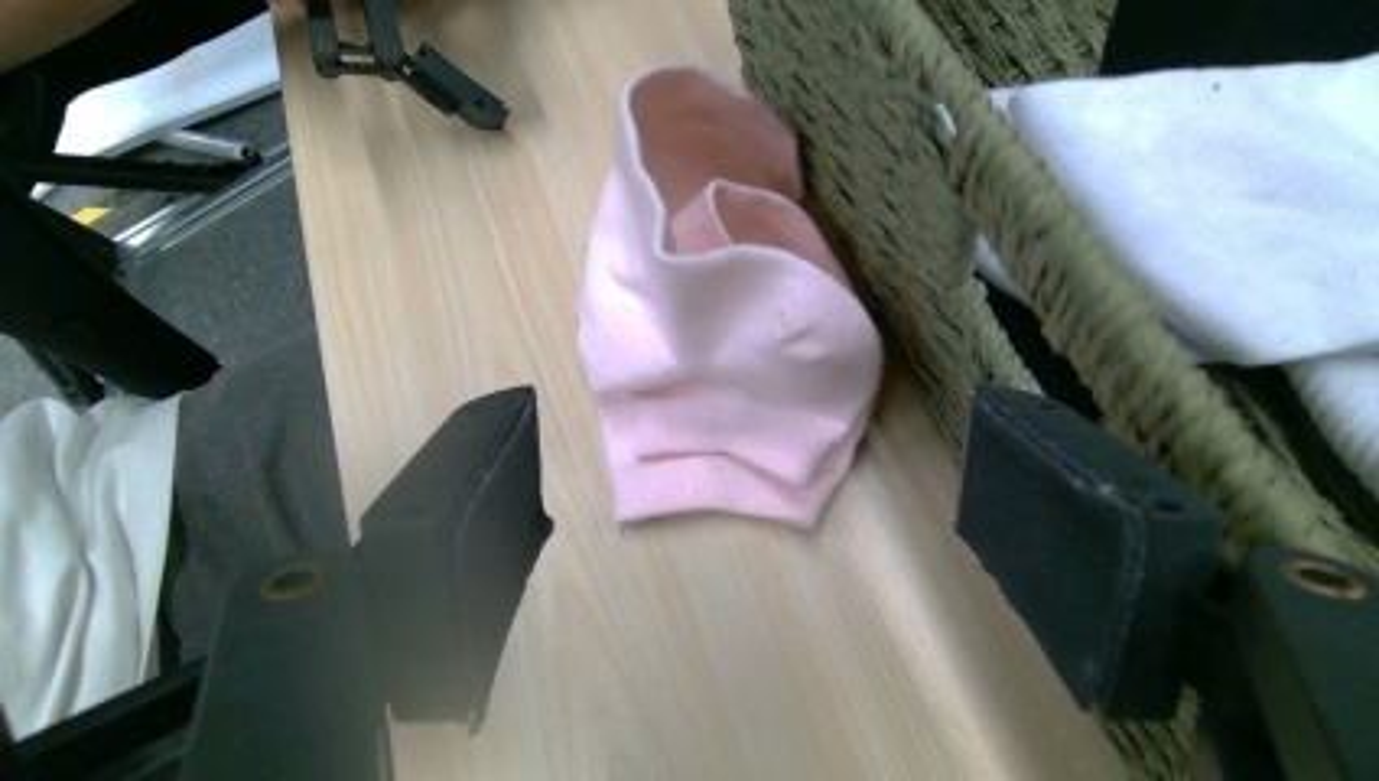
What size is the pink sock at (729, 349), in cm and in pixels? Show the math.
Physical span ≈ 12.0 cm
Edge pixels: (724, 509), (738, 93)
Span in pixels = √((738 - 724)² + (509 - 93)²) = 416 px
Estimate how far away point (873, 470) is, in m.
0.21
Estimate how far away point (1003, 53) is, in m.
0.24
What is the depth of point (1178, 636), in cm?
6.8
